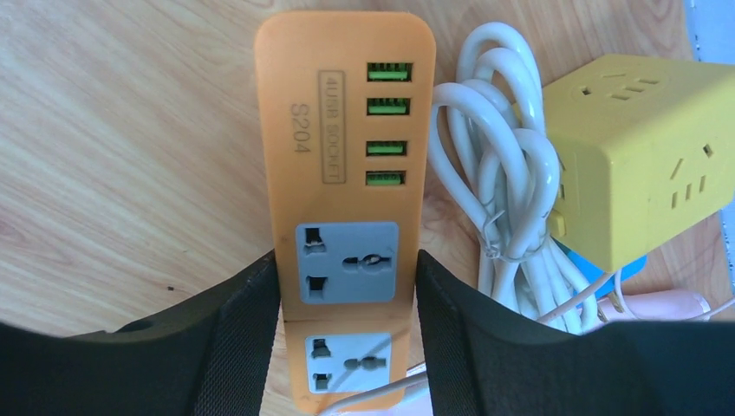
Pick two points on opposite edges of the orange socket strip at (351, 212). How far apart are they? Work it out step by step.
Actual size ≈ 4.7 cm
Edge pixels: (270, 212), (419, 212)
Size in the image = 419 - 270 = 149 px
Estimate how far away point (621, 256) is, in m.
0.142
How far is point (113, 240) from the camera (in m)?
0.137
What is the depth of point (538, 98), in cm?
12.6
